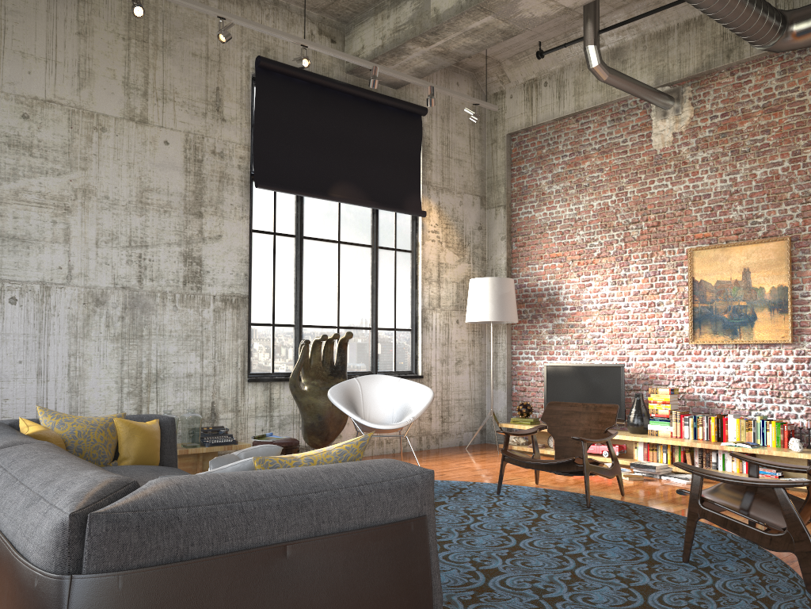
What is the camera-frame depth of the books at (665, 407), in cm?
778.8
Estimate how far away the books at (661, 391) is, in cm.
780.1
